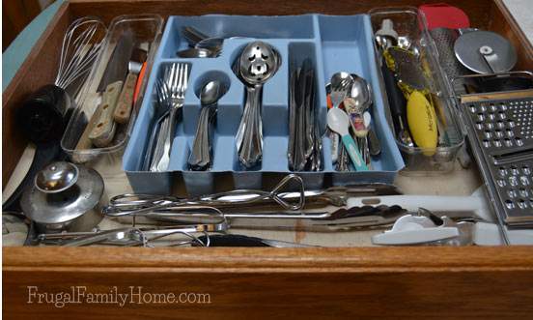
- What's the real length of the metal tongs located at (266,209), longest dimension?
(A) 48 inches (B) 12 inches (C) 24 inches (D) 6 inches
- (B)
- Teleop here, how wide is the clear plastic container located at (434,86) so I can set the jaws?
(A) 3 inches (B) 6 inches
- (A)
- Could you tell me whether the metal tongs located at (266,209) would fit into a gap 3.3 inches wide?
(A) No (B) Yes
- (B)
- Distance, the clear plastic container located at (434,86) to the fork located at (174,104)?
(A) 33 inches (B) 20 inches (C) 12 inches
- (C)
